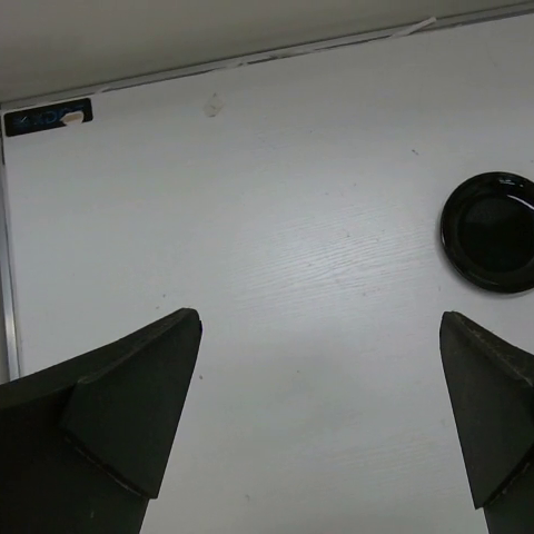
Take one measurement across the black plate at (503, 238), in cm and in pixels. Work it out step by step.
Physical size ≈ 14.7 cm
Edges: (502, 172), (502, 292)
Apparent size = 292 − 172 = 120 px
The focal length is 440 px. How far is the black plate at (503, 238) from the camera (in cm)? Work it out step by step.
Distance = focal length × physical size ÷ apparent size = 440 × 14.7 ÷ 120 = 53.9 cm
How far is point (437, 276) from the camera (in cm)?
52.2
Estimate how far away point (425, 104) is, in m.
0.569
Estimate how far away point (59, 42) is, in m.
0.511
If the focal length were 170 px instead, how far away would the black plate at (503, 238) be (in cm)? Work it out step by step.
Distance = focal length × physical size ÷ apparent size = 170 × 14.7 ÷ 120 = 20.8 cm
